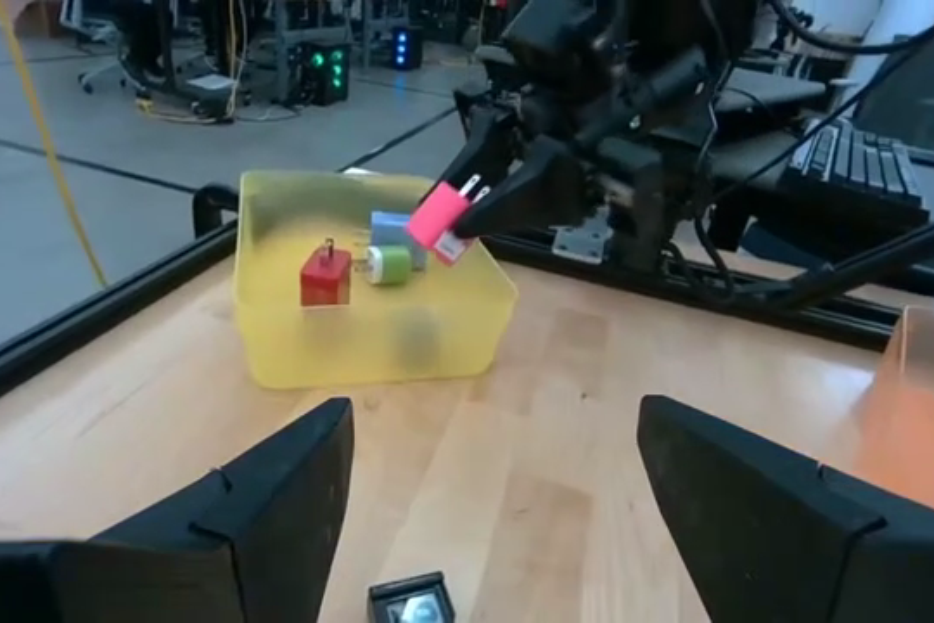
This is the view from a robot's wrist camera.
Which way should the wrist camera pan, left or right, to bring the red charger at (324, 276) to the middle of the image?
left
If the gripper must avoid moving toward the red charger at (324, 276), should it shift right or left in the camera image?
right
